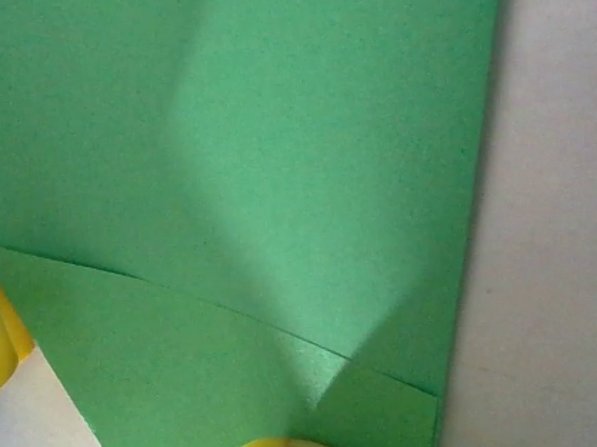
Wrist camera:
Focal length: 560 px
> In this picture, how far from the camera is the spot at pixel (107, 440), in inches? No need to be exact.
5
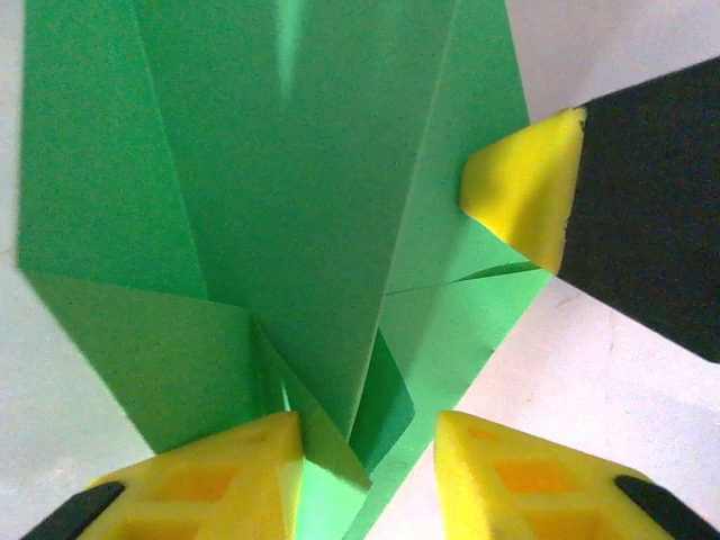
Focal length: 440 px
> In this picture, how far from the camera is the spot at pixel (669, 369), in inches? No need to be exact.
9
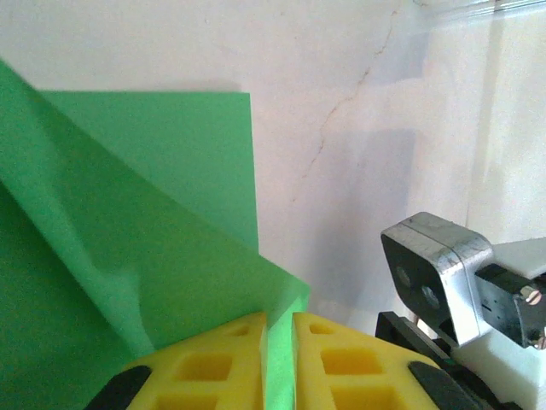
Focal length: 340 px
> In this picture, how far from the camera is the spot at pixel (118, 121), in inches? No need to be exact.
3
